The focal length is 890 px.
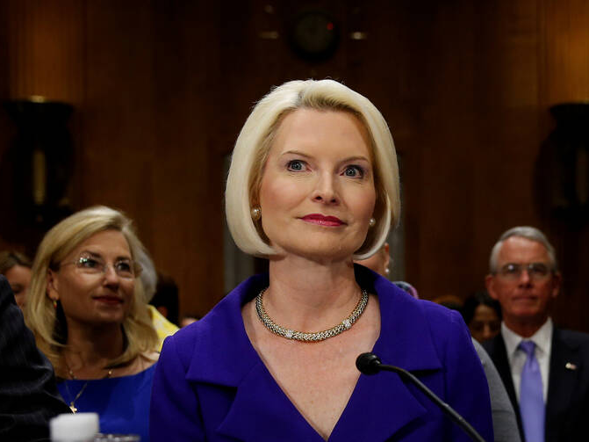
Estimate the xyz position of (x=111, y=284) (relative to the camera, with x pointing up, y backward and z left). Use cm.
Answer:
(-27, -376, 77)

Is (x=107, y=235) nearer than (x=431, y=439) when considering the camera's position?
No

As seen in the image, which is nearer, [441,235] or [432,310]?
[432,310]

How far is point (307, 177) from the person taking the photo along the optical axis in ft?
6.68

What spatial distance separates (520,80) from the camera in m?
9.27

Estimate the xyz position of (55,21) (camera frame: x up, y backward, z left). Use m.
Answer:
(2.01, -8.99, 2.40)

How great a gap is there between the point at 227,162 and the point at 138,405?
596cm

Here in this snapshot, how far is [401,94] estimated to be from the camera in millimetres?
9326

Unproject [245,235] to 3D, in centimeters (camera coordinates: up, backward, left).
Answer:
(-3, -213, 12)

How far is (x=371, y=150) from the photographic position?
6.95 ft

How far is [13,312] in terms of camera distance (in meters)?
1.92

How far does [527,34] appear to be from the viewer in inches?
365

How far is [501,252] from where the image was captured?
5.19 metres

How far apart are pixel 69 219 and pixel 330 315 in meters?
2.14

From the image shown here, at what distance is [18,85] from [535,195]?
5.38 metres

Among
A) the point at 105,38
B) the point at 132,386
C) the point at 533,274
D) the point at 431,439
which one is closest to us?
the point at 431,439

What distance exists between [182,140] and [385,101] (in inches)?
85.0

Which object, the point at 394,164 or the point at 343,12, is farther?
the point at 343,12

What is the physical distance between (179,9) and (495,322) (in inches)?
195

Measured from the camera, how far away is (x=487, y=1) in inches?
368

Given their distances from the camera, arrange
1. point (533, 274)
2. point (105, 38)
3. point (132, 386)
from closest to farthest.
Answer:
point (132, 386) < point (533, 274) < point (105, 38)

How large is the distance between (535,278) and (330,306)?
317 cm

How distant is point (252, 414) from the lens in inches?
77.4
